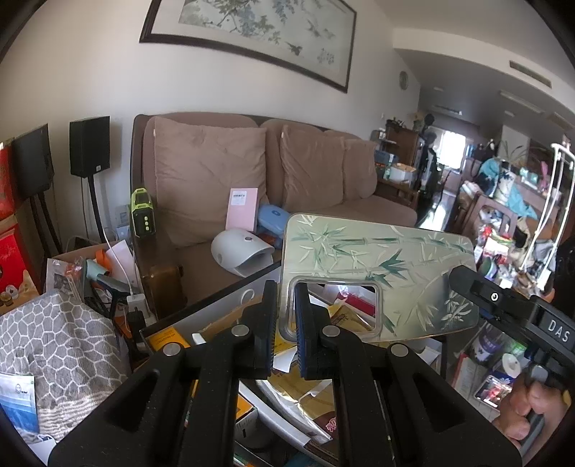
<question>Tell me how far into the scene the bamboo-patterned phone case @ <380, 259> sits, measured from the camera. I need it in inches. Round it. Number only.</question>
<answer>5</answer>
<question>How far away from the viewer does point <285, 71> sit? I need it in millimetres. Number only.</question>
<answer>1165</answer>
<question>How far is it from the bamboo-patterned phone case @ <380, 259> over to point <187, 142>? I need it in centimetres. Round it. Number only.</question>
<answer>86</answer>
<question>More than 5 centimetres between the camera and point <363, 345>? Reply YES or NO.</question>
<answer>YES</answer>
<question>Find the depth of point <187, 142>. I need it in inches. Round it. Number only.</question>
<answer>30</answer>
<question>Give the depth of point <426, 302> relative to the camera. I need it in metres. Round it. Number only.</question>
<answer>0.12</answer>
